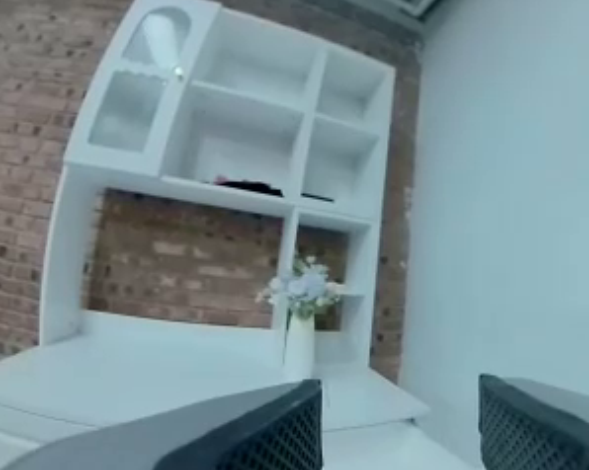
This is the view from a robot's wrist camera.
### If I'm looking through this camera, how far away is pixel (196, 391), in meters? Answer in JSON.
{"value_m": 0.662}

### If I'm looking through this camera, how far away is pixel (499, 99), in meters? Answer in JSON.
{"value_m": 0.837}

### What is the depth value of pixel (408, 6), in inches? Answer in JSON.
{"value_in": 51.3}

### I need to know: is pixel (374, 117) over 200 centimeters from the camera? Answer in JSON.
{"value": false}

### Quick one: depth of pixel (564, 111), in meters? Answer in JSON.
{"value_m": 0.570}

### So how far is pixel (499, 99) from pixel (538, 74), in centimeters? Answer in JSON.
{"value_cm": 18.0}

